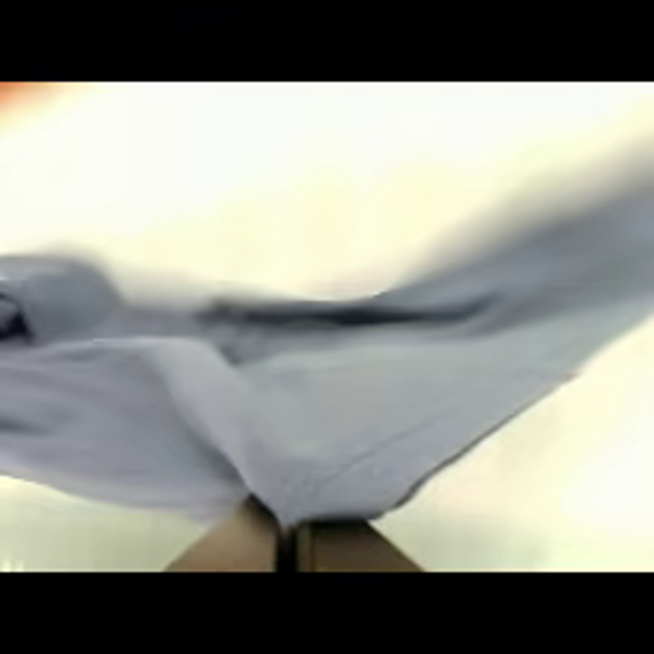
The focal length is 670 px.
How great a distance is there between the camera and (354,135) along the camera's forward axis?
54.1 cm

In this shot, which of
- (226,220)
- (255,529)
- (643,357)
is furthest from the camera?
(226,220)

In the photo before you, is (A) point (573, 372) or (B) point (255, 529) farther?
(A) point (573, 372)

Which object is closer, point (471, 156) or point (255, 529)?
point (255, 529)

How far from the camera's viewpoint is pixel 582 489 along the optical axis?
17.28 inches

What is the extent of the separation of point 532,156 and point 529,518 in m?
0.253

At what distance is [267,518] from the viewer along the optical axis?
0.528 feet

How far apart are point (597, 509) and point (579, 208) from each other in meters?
0.203

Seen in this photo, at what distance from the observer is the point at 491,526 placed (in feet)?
1.517

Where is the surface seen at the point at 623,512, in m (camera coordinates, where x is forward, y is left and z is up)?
(0.427, -0.215, -0.095)

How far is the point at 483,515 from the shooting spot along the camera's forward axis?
0.466 m

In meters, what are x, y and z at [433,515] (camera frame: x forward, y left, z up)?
(0.482, -0.108, -0.109)

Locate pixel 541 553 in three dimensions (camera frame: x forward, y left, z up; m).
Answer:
(0.446, -0.171, -0.126)

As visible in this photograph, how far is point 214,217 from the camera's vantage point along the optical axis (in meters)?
0.598

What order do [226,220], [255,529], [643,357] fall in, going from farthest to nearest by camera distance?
[226,220] → [643,357] → [255,529]

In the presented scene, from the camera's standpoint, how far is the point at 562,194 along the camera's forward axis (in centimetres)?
46.7

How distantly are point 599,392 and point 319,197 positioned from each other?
0.862 feet

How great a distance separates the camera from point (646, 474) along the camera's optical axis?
42.2 cm

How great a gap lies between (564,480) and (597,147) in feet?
0.753

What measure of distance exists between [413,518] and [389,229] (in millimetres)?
220

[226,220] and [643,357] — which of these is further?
[226,220]

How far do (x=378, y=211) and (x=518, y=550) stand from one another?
0.886ft

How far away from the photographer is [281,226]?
0.568 metres
